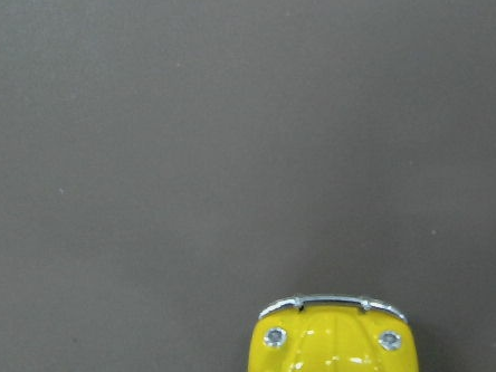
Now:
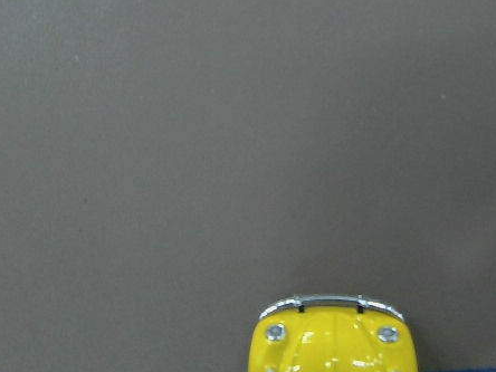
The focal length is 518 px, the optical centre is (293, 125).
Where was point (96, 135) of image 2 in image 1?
[82, 275]
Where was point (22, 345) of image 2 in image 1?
out of view
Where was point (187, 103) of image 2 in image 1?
[173, 241]
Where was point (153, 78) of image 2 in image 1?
[138, 215]
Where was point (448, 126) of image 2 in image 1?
[438, 263]
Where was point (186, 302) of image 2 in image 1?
out of view
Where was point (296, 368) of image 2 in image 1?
out of view
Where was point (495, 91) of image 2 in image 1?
[485, 225]
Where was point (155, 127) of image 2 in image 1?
[142, 267]
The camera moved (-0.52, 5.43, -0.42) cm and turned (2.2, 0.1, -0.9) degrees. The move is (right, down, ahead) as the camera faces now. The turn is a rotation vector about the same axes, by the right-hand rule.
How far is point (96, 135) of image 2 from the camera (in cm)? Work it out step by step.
Match in image 1: (82, 275)
Lens distortion: small
Without the rotation = (82, 275) rotated by (-2.2, -0.1, 0.9) degrees = (76, 294)
Shift in y = 294 - 135 = 159 px
Pixels from centre = 294 - 125 = 169 px
Depth = (focal length × move down - pixels from centre × move ahead) / shift = (518 × 5.43 - 169 × (-0.42)) / 159 = (2812.74 - (-70.98)) / 159 = 2883.72 / 159 = 18.1 cm
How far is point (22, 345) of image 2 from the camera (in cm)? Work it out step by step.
Match in image 1: out of view, so can't triangulate
Estimated depth ≈ 17.1 cm
